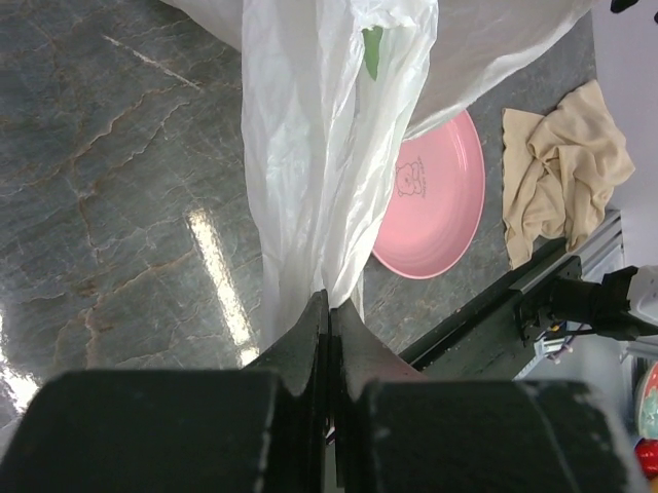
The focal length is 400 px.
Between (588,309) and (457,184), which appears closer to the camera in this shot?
(457,184)

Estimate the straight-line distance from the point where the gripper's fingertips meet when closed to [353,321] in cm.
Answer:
3.9

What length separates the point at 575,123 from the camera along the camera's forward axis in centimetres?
58.0

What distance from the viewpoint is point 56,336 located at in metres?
0.246

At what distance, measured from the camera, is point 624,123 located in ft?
2.339

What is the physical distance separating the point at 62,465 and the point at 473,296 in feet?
1.692

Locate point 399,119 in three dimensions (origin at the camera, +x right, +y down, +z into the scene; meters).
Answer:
(0.020, -0.040, 0.126)

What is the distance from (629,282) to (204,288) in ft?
1.684

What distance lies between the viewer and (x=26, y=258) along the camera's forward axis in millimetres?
235

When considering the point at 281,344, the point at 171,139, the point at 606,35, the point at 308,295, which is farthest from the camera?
the point at 606,35

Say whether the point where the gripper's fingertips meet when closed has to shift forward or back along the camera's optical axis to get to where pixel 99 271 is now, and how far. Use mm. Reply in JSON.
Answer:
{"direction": "forward", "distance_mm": 109}

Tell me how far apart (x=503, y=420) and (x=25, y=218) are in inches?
11.15

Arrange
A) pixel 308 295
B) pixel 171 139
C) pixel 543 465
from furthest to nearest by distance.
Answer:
pixel 171 139, pixel 308 295, pixel 543 465

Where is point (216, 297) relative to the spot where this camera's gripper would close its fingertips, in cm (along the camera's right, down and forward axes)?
(-8.9, 1.9, 15.7)

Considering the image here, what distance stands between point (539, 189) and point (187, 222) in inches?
19.04

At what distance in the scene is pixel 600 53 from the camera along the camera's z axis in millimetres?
693

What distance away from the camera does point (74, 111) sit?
245 millimetres

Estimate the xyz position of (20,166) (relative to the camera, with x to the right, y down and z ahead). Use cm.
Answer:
(-18.3, -4.7, 23.1)

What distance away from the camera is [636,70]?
0.670 m

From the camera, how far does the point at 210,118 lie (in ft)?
0.970

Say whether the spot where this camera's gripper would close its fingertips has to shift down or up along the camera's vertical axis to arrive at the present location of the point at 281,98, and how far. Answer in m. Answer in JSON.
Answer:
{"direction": "up", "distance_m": 0.071}

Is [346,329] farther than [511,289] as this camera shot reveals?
No

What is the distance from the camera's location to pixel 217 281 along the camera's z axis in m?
0.306

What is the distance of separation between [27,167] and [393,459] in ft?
0.925

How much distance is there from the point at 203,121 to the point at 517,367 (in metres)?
0.526

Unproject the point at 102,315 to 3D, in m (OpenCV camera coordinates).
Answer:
(-0.152, 0.044, 0.261)

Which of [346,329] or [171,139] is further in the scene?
[171,139]
